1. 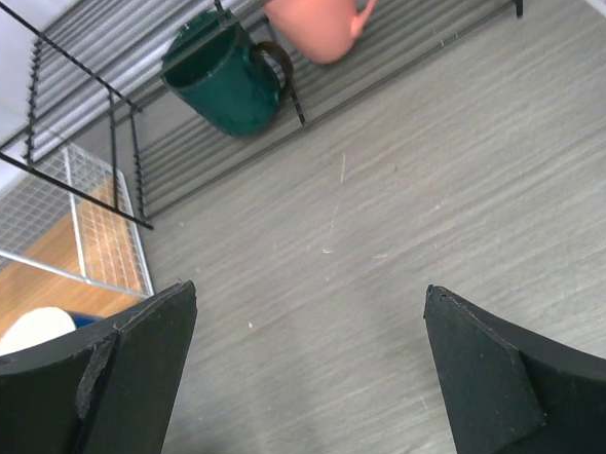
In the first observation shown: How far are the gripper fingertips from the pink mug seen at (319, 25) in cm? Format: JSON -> {"answer_cm": 28.9}
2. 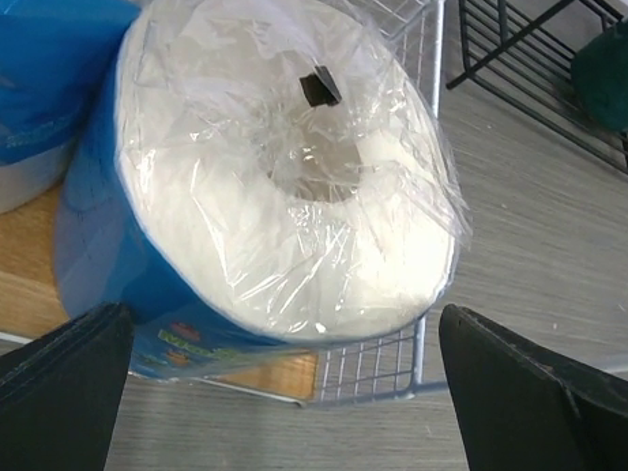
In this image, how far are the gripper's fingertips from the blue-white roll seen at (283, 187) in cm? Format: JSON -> {"answer_cm": 3.9}
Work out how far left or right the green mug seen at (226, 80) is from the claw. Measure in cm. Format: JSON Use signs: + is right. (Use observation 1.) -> {"right_cm": -7.5}
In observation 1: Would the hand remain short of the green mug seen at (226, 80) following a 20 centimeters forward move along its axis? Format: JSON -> {"answer": true}
